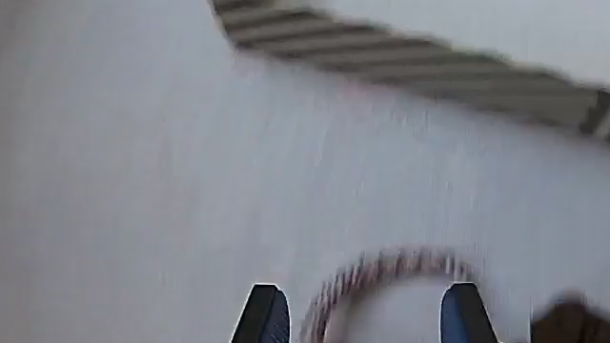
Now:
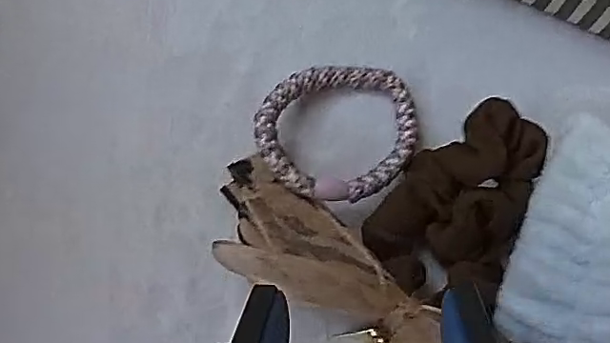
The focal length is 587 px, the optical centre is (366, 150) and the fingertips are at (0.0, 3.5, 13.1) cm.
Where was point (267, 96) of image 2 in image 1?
[312, 300]
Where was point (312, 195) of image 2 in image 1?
out of view
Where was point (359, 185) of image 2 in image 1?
out of view
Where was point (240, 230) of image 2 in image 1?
out of view
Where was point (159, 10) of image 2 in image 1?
[189, 196]
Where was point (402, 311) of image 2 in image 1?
out of view
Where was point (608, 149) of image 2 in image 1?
out of view
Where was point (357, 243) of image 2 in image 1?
out of view
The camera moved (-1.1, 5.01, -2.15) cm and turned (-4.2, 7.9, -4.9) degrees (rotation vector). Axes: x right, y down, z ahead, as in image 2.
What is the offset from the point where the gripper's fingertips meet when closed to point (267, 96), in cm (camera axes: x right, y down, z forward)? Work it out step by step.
In image 1: (312, 300)
Lens distortion: small
Corrected for the turn = (312, 300) rotated by (4.2, -7.9, 4.9) degrees = (219, 249)
Disparity in y = 249 − 96 = 153 px
Pixels from centre = 249 − 150 = 99 px
Depth = (focal length × move down − pixels from centre × move ahead) ÷ disparity = (587 × 5.01 − 99 × (-2.15)) ÷ 153 = (2940.87 − (-212.85)) ÷ 153 = 3153.72 ÷ 153 = 20.6 cm
Right of the camera = (x − centre x) × depth ÷ focal length = (267 − 366) × 20.6 ÷ 587 = -3.5 cm
Down from the camera = (y − centre y) × depth ÷ focal length = (96 − 150) × 20.6 ÷ 587 = -1.9 cm
From the fingertips = (right, down, depth) − fingertips = (-3.5, -1.9, 20.6) − (0.0, 3.5, 13.1) = (-3.5, -5.4, 7.5) cm
Is that point where the fingertips would close? no
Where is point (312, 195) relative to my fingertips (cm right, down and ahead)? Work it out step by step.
In image 1: out of view, so can't triangulate
Depth ≈ 18.1 cm
Right of the camera = (x − centre x) × depth ÷ focal length = (312 − 366) × 18.1 ÷ 587 = -1.7 cm
Down from the camera = (y − centre y) × depth ÷ focal length = (195 − 150) × 18.1 ÷ 587 = 1.4 cm
From the fingertips = (right, down, depth) − fingertips = (-1.7, 1.4, 18.1) − (0.0, 3.5, 13.1) = (-1.7, -2.1, 5.0) cm
Is that point where the fingertips would close? no
